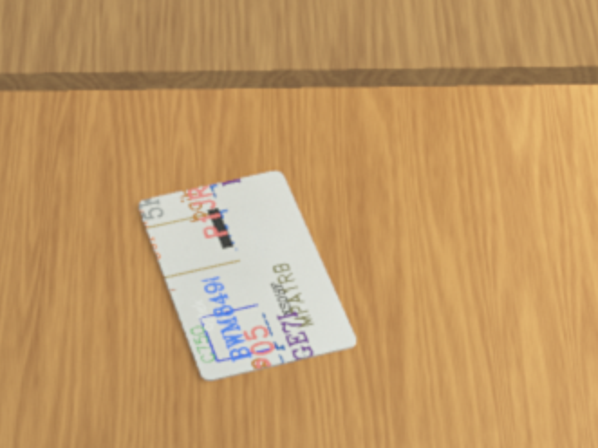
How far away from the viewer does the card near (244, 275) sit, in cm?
68.2 centimeters
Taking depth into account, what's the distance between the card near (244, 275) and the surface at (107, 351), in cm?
5.7 centimeters
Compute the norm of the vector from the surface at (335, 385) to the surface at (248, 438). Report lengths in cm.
3.6 centimeters
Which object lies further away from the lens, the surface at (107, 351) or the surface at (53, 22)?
The surface at (107, 351)
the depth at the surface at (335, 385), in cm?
65.1 centimeters
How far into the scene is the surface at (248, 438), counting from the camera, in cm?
63.6 centimeters
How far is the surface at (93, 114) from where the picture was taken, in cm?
73.7 centimeters
